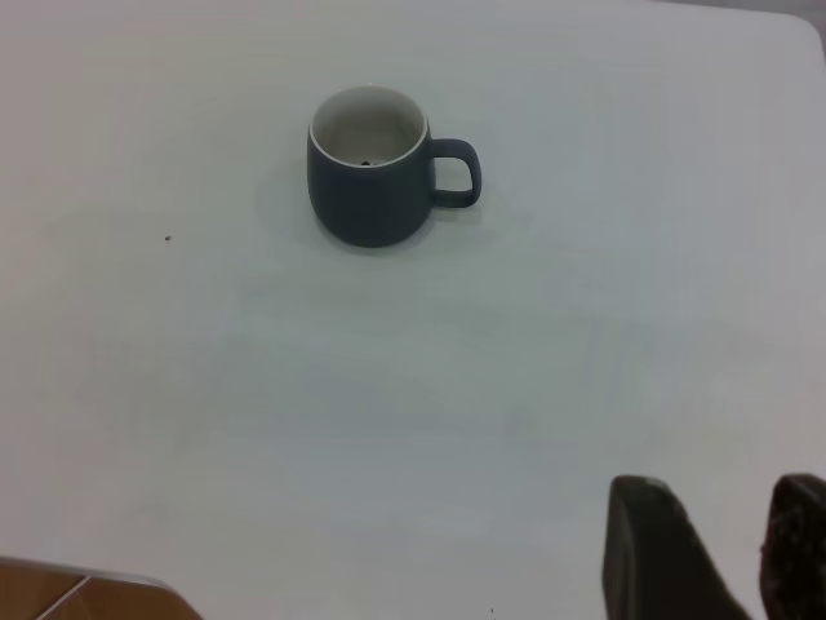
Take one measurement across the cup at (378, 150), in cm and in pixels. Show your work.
Actual span ≈ 11.1 cm
Endpoints: (348, 89), (418, 228)
Apparent span = √((418 − 348)² + (228 − 89)²) = 156 px
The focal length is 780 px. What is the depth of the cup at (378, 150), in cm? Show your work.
Depth = focal length × actual span / apparent span = 780 × 11.1 / 156 = 55.5 cm
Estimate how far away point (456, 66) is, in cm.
69.0
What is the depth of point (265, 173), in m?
0.63
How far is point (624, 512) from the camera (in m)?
0.11
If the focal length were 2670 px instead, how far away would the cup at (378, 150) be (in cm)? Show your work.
Depth = focal length × actual span / apparent span = 2670 × 11.1 / 156 = 190.0 cm
